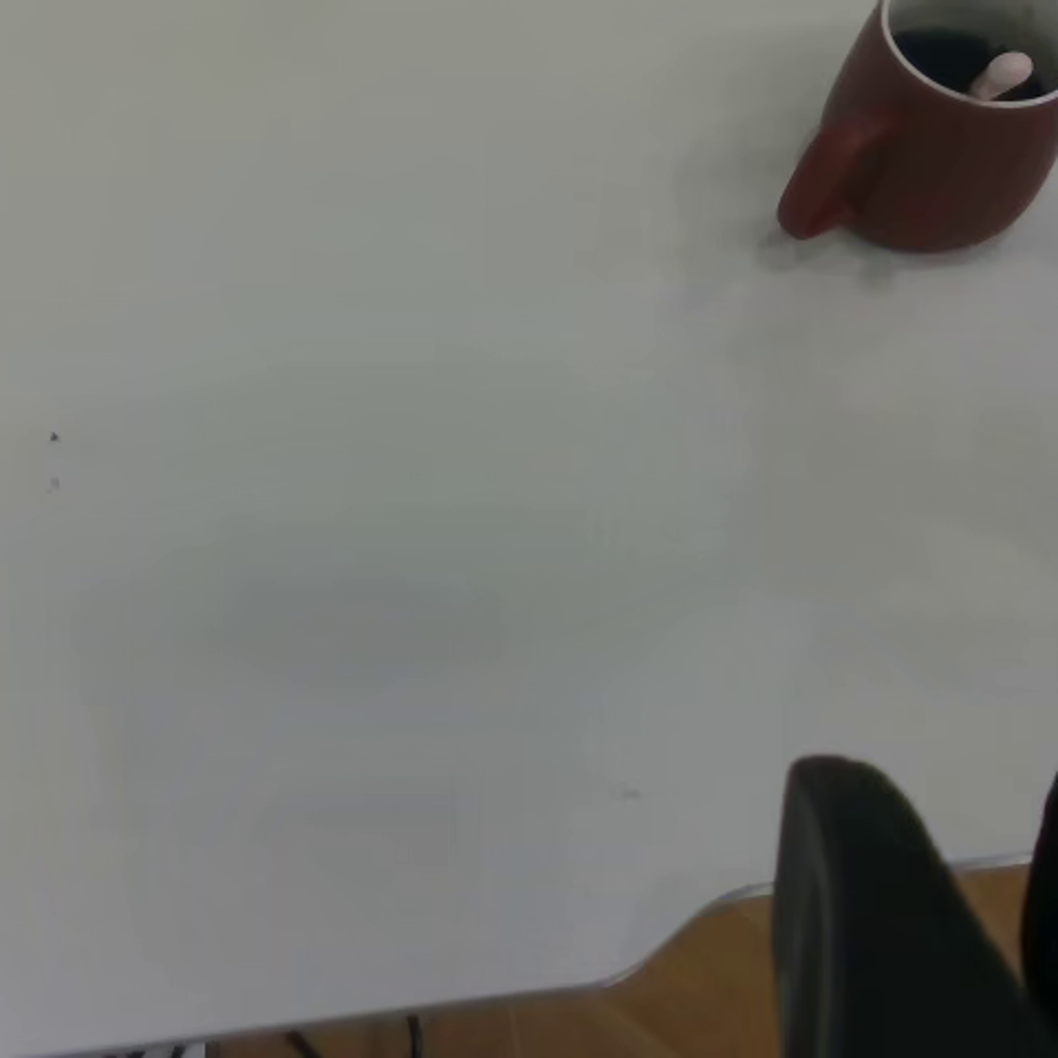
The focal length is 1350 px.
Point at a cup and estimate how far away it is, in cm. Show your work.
Location: (951, 137)
Opposite edges: (837, 76), (1047, 173)
Span in pixels = √((1047 − 837)² + (173 − 76)²) = 231 px
True span ≈ 8.8 cm
Distance from the camera = focal length × true span ÷ span in pixels = 1350 × 8.8 ÷ 231 = 51.4 cm
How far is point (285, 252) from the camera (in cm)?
57.1
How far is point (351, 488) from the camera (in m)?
0.521
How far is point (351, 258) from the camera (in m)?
0.569
